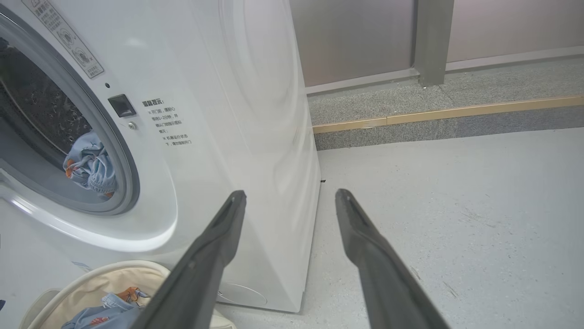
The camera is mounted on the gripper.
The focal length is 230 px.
<question>Distance of the grey seal at pixel (131, 183) from camera < 50 centimeters?
a) Yes
b) No</question>
<answer>a) Yes</answer>
<question>is the drum at pixel (41, 109) closer than 20 centimeters to the camera
a) No
b) Yes</question>
<answer>a) No</answer>
<question>Report the depth difference of the spot at pixel (348, 127) with respect to the spot at pixel (134, 133).
a) 62.1 centimeters
b) 37.9 centimeters</question>
<answer>a) 62.1 centimeters</answer>
<question>depth from camera for the spot at pixel (481, 18)
a) 142.6 centimeters
b) 27.5 centimeters
c) 47.6 centimeters
d) 82.4 centimeters</question>
<answer>d) 82.4 centimeters</answer>
<question>Which of the two, the spot at pixel (145, 241) or the spot at pixel (440, 27), is further from the camera?
a) the spot at pixel (145, 241)
b) the spot at pixel (440, 27)</question>
<answer>b) the spot at pixel (440, 27)</answer>
